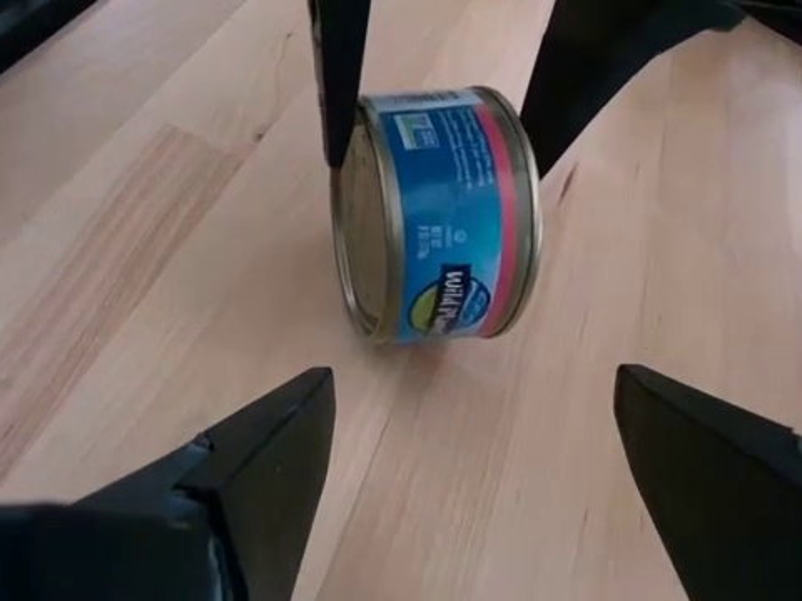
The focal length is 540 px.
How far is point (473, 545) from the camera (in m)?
0.182
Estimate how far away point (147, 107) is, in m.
0.219
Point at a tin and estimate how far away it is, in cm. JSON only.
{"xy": [438, 226], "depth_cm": 14.0}
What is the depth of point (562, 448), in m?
0.209
